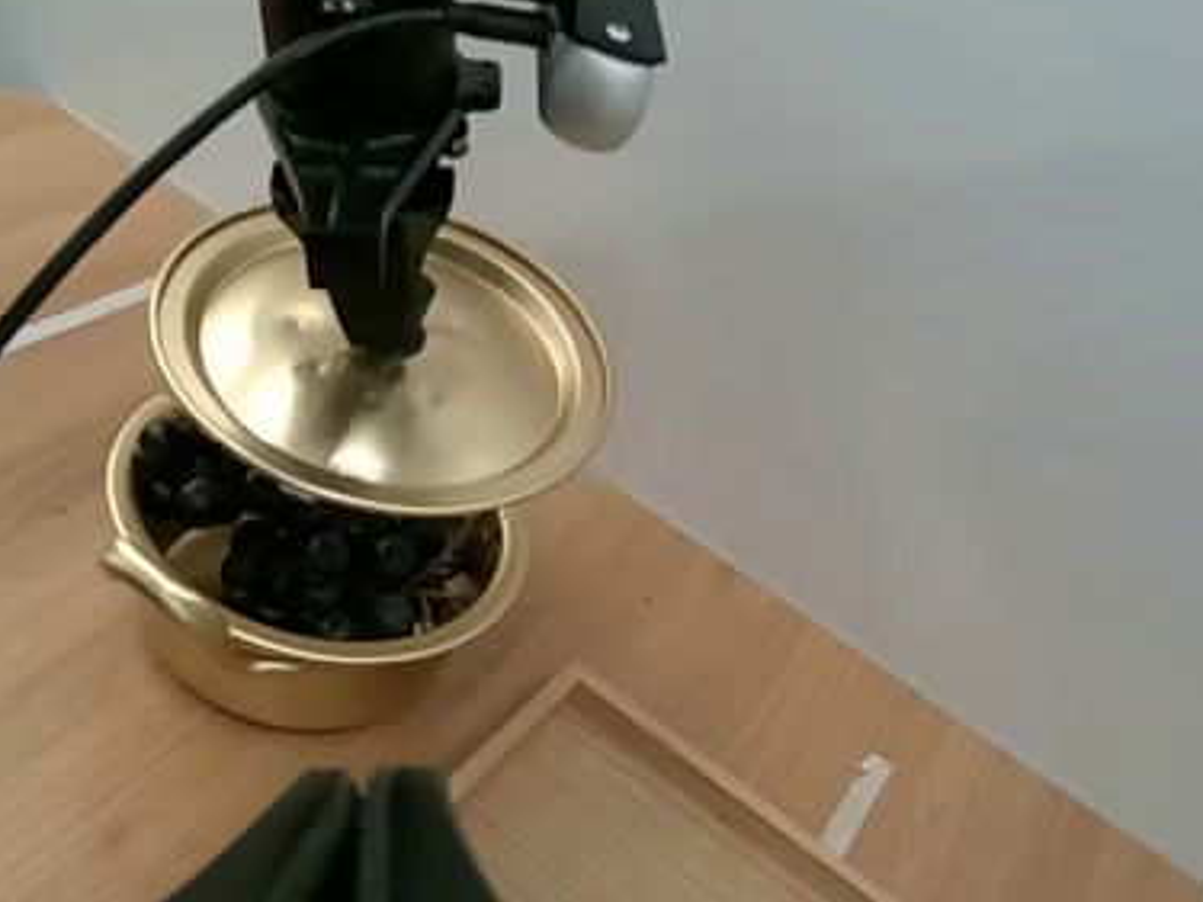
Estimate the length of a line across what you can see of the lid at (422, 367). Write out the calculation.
Physical span ≈ 16.2 cm
Edges: (154, 349), (612, 381)
Span in the image = √((612 - 154)² + (381 - 349)²) = 459 px
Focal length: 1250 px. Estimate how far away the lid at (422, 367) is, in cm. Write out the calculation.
Distance from the camera = focal length · physical span / span in the image = 1250 · 16.2 / 459 = 44.1 cm
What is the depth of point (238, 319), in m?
0.426
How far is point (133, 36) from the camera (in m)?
0.737
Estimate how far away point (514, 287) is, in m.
0.476
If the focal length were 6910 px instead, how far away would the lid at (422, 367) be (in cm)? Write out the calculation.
Distance from the camera = focal length · physical span / span in the image = 6910 · 16.2 / 459 = 243.9 cm
